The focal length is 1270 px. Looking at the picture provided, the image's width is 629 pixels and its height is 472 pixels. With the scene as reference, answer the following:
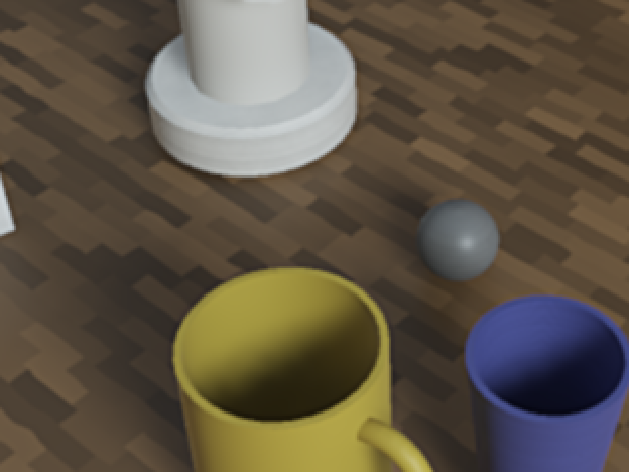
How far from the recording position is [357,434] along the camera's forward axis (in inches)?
19.21

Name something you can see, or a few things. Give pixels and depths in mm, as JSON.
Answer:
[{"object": "cup", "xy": [543, 378], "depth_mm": 541}, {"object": "ball", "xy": [456, 241], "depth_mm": 636}, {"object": "mug", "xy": [307, 470], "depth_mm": 487}]

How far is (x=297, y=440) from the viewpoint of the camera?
0.474 metres

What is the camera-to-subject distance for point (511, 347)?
1.731 ft

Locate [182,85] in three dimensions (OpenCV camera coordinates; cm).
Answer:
(-7.6, -8.7, 74.5)

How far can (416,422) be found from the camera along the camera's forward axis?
0.600 metres

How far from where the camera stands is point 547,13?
2.770 feet

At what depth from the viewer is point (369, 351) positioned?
0.529 m

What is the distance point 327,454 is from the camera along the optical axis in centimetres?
48.5

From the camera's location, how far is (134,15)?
0.866 m
